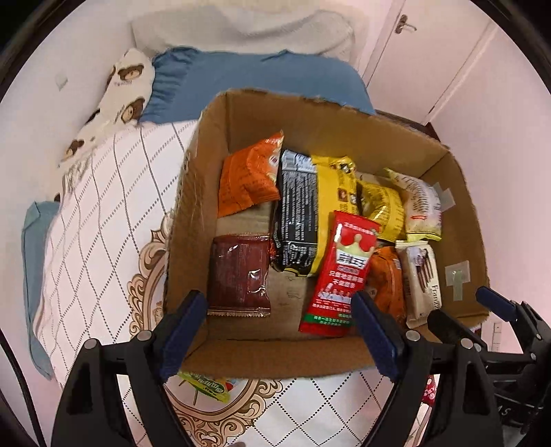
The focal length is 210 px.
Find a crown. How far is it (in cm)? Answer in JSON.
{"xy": [352, 248], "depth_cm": 20.4}
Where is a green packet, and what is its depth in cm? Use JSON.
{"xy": [206, 386], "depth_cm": 19.5}
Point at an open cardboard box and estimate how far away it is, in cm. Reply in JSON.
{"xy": [344, 124], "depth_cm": 21.2}
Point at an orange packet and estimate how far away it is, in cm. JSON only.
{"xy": [249, 175], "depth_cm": 20.4}
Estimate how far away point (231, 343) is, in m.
0.180
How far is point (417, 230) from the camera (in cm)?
22.3
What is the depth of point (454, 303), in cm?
20.2
